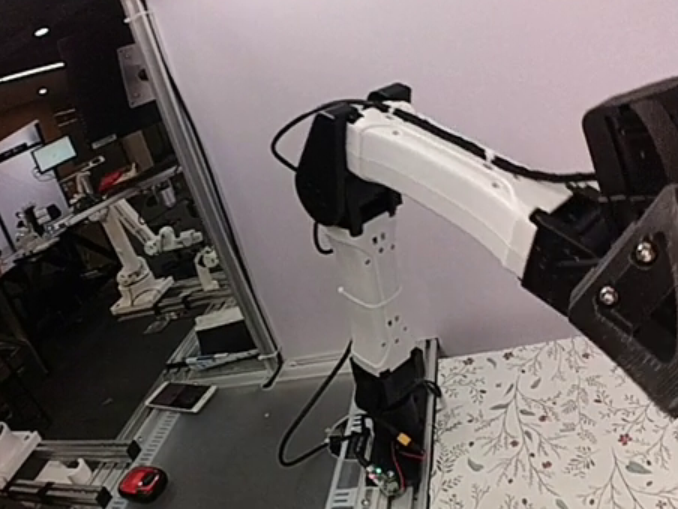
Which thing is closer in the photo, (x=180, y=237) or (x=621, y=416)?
(x=621, y=416)

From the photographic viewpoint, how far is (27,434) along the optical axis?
0.87m

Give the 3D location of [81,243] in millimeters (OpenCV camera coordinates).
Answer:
(-2053, -109, 3750)

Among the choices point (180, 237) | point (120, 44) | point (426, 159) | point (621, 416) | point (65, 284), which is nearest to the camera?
point (426, 159)

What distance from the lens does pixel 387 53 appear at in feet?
2.22

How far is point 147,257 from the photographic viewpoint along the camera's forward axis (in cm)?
136.5

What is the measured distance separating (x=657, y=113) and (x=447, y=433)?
21.32 inches

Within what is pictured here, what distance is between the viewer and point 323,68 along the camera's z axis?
70.2 cm

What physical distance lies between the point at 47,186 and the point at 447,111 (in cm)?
390.1

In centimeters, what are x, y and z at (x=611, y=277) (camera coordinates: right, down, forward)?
(9.6, 0.7, 16.3)

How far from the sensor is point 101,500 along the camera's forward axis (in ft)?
2.23

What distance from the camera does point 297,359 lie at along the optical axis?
0.92 meters

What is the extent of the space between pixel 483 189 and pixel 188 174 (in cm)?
57.4

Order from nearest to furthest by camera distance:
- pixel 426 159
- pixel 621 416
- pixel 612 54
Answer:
pixel 426 159, pixel 621 416, pixel 612 54

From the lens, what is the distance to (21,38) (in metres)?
3.78

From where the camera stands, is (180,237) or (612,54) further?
(180,237)

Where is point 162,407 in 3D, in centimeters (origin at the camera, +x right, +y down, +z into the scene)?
(-33.7, 28.7, 90.5)

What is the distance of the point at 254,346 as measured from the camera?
995 mm

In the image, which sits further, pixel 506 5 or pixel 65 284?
pixel 65 284

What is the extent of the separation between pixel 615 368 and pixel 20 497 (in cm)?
103.5

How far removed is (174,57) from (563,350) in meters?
0.75

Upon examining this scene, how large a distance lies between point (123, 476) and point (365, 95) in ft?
2.33

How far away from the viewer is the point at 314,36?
68.5 centimetres
